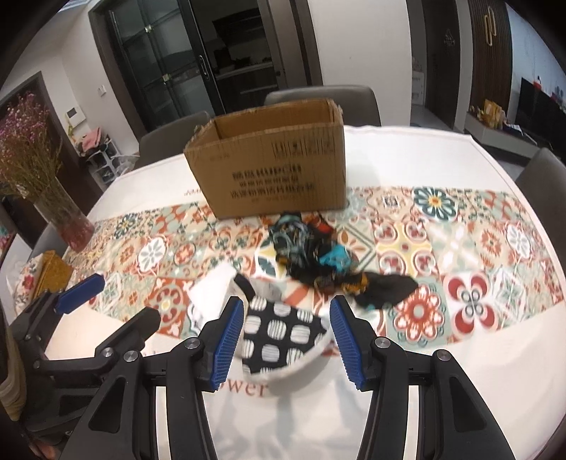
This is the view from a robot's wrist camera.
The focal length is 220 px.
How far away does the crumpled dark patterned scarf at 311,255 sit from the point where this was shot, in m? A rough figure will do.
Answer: About 0.25 m.
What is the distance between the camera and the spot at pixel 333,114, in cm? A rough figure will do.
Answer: About 32 cm.
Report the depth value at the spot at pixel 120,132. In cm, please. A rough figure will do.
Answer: About 135 cm.
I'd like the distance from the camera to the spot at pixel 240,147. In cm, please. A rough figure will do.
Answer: About 27 cm.
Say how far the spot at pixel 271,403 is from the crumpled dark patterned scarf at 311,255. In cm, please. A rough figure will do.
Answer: About 18 cm.
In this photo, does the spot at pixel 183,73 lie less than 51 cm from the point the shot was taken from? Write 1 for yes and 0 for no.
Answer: 0
